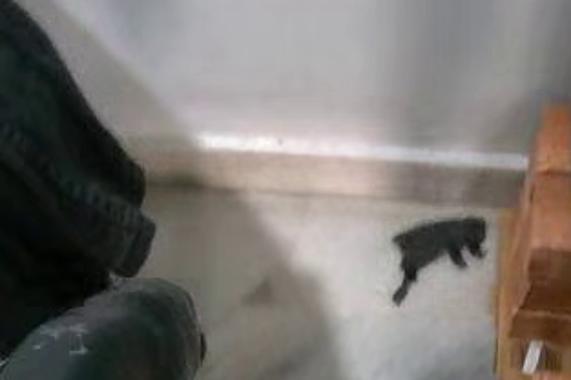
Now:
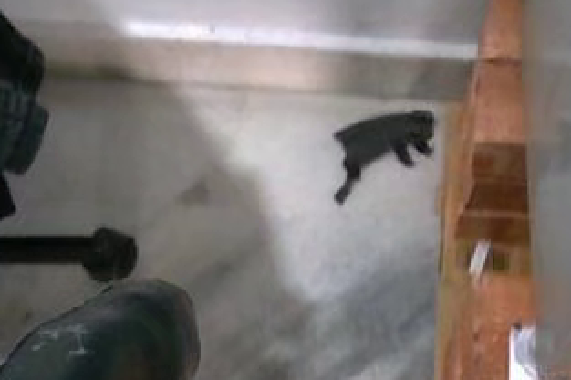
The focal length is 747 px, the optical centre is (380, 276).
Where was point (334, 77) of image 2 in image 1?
[392, 185]
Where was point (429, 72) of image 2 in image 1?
[482, 181]
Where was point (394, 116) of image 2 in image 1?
[449, 221]
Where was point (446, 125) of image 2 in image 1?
[497, 230]
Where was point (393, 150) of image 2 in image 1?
[447, 253]
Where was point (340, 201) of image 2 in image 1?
[397, 301]
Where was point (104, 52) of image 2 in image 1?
[181, 162]
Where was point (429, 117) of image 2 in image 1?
[482, 223]
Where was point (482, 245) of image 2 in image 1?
[535, 345]
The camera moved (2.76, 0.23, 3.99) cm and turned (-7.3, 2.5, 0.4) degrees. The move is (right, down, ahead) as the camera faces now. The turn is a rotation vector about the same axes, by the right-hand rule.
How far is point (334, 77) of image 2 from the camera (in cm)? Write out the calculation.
Match in image 1: (392, 185)
Lens distortion: small
Corrected for the turn = (392, 185) rotated by (7.3, -2.5, -0.4) degrees = (358, 86)
Parallax in x = 358 - 334 = 24 px
Pixels from centre = 358 - 380 = -22 px
Depth = (focal length × move right - pixels from centre × move ahead) / parallax = (747 × 2.76 - (-22) × 3.99) / 24 = (2061.72 - (-87.78)) / 24 = 2149.5 / 24 = 89.6 cm
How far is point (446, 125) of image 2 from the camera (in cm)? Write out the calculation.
Match in image 1: (497, 230)
Lens distortion: small
Corrected for the turn = (497, 230) rotated by (7.3, -2.5, -0.4) degrees = (465, 133)
Parallax in x = 465 - 446 = 19 px
Pixels from centre = 465 - 380 = 85 px
Depth = (focal length × move right - pixels from centre × move ahead) / parallax = (747 × 2.76 - 85 × 3.99) / 19 = (2061.72 - 339.15) / 19 = 1722.57 / 19 = 90.7 cm
